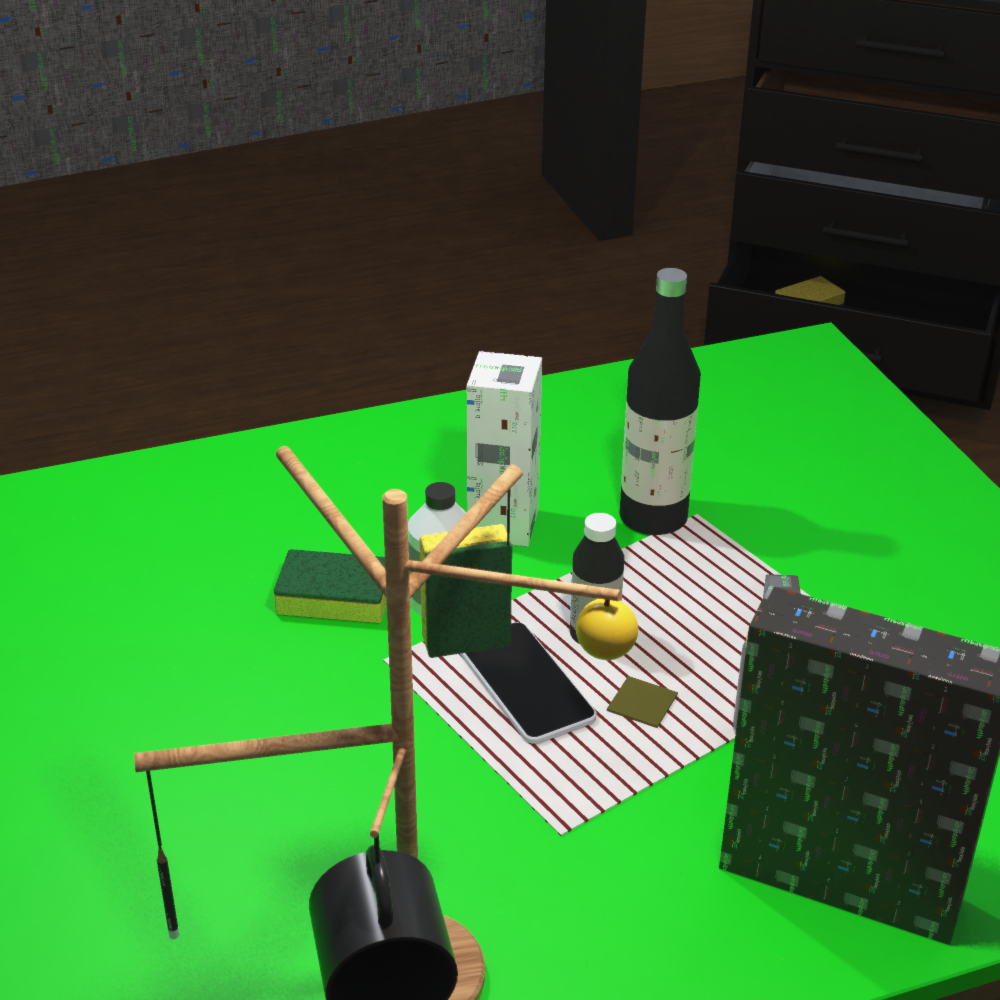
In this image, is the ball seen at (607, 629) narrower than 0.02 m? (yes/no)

No

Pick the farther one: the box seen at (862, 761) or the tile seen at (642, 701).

The tile

